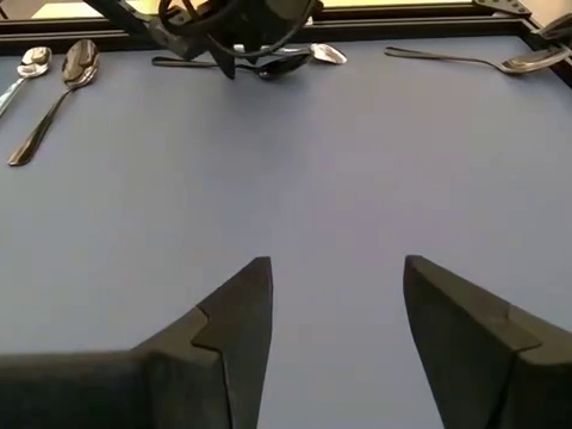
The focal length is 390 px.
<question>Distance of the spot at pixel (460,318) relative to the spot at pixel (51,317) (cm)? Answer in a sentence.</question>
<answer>The direct distance between the spot at pixel (51,317) and the spot at pixel (460,318) works out to 26.4 cm.</answer>
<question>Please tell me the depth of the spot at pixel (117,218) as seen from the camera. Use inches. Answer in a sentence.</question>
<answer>The distance from the camera to the spot at pixel (117,218) is 12.3 in.</answer>
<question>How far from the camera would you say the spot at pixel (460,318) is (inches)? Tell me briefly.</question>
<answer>The depth of the spot at pixel (460,318) is 2.9 in.</answer>
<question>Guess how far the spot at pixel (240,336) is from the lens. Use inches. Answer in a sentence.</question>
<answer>From where the picture was taken, the spot at pixel (240,336) is about 2.8 in away.</answer>
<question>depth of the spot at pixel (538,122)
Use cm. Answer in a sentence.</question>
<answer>Measured from the camera, the spot at pixel (538,122) is 37.7 cm away.</answer>
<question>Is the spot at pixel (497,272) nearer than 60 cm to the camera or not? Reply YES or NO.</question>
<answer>YES</answer>
